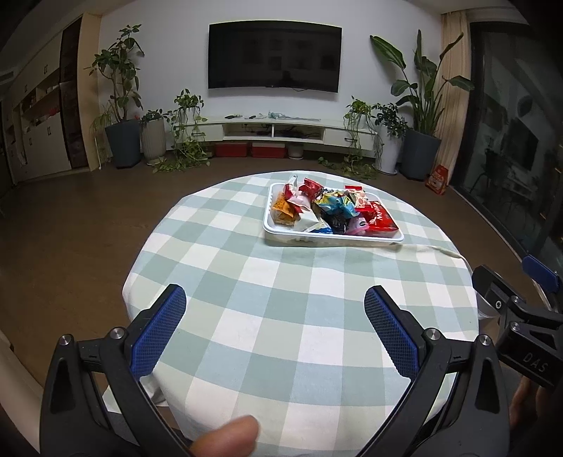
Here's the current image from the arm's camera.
Question: Estimate the distance from the camera to the point at column 400, row 110. I need it in cm.
Answer: 191.8 cm.

Question: i need the depth for the point at column 248, row 338
I need it in cm.
Answer: 24.7 cm.

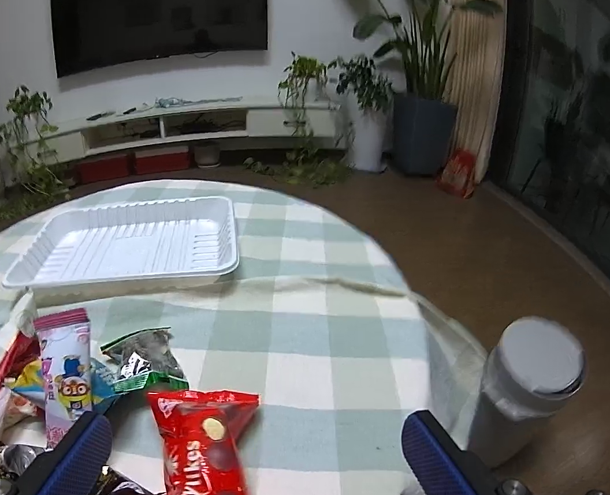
Question: Estimate the distance from the camera to the point at column 359, row 70. I need it in cm.
Answer: 191.7 cm.

Question: i need the depth for the point at column 483, row 418
I need it in cm.
Answer: 55.7 cm.

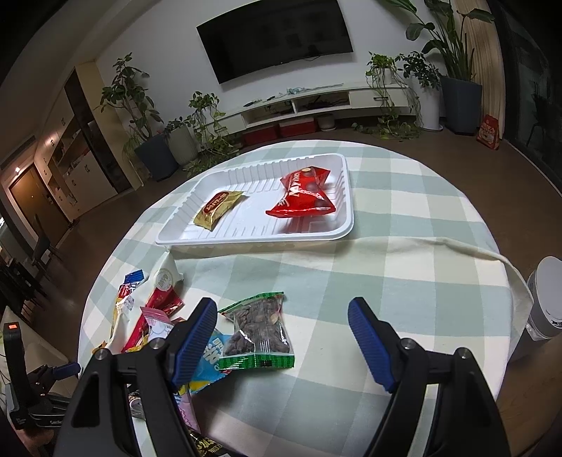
Question: Estimate the distance from the camera to the point at column 200, row 258. I need it in cm.
Answer: 26.4 cm.

Question: i need the depth for the point at column 222, row 256
I need it in cm.
Answer: 25.4 cm.

